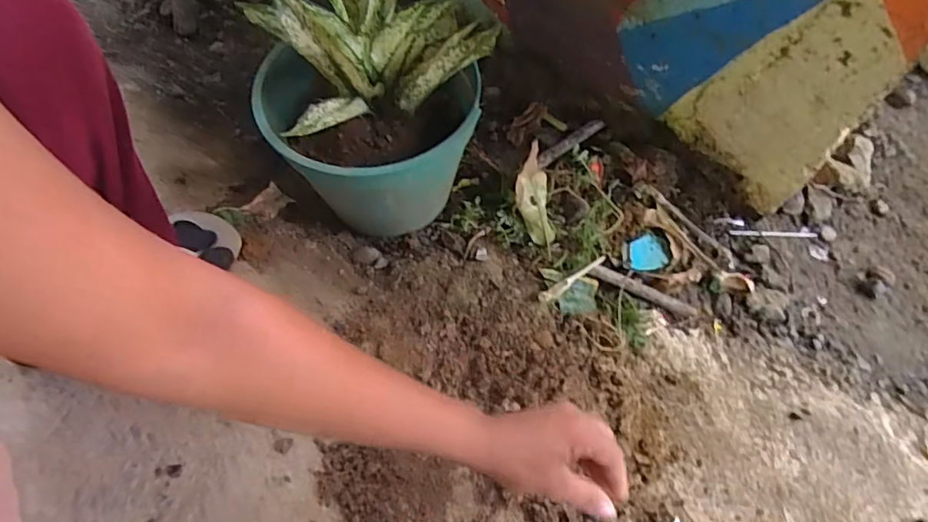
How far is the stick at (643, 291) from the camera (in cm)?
67.8
